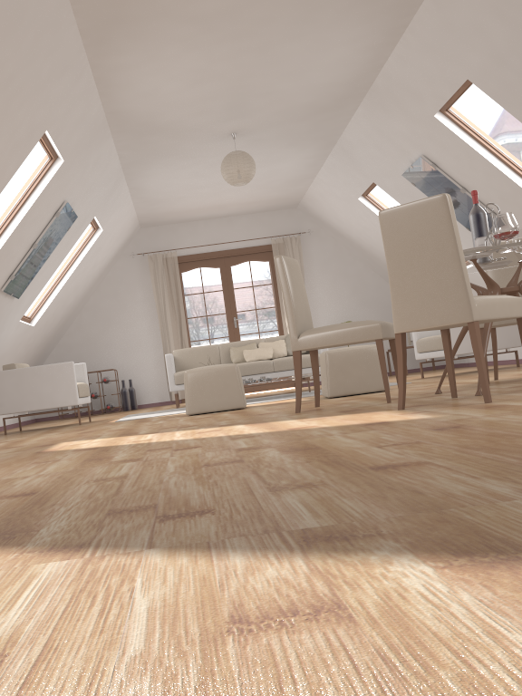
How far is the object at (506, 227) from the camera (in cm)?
433.9
